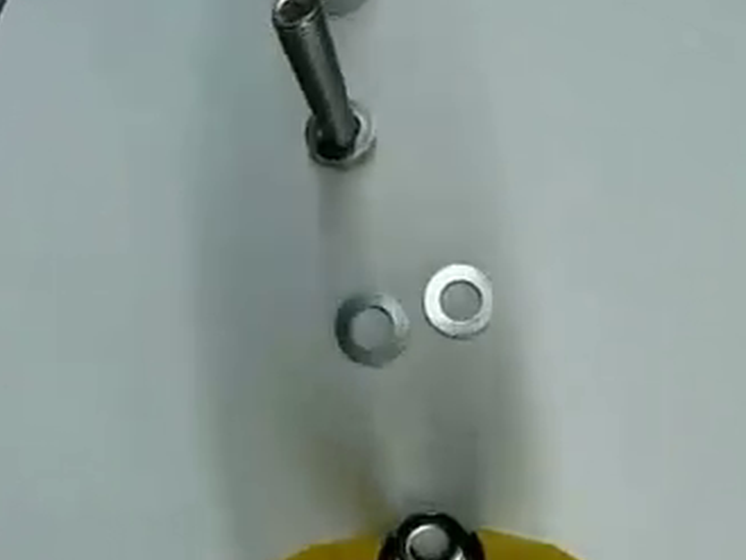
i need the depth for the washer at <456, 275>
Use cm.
12.7 cm.
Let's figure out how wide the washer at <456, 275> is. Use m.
0.018 m.
